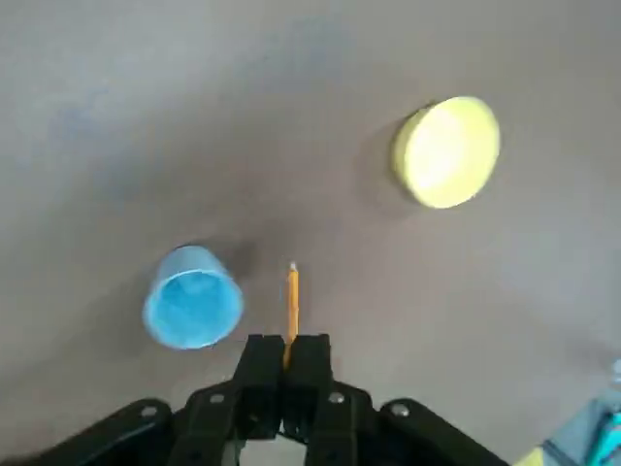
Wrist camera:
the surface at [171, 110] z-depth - 334 millimeters
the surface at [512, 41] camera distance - 439 millimeters
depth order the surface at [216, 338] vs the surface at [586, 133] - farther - the surface at [586, 133]
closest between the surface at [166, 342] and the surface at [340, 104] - the surface at [166, 342]
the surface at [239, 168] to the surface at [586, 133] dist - 500 millimeters
